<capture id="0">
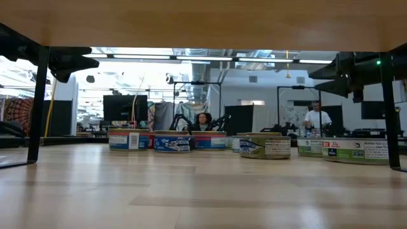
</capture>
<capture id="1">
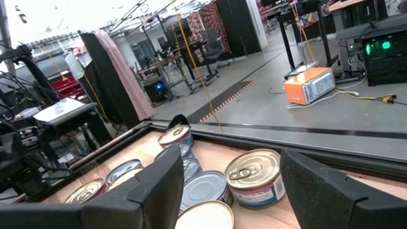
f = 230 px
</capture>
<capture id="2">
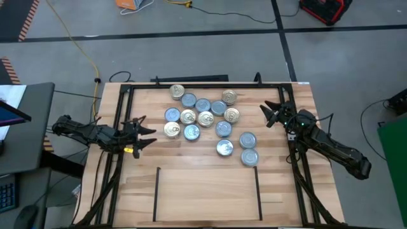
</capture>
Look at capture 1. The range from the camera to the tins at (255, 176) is 0.3 metres.
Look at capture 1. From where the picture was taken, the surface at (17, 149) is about 0.5 metres away.
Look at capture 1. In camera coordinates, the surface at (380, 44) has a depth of 2.1 metres.
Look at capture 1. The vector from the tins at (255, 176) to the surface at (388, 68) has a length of 2.6 metres.
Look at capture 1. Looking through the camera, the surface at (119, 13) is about 4.9 metres away.
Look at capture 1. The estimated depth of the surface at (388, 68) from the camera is 2.2 metres.
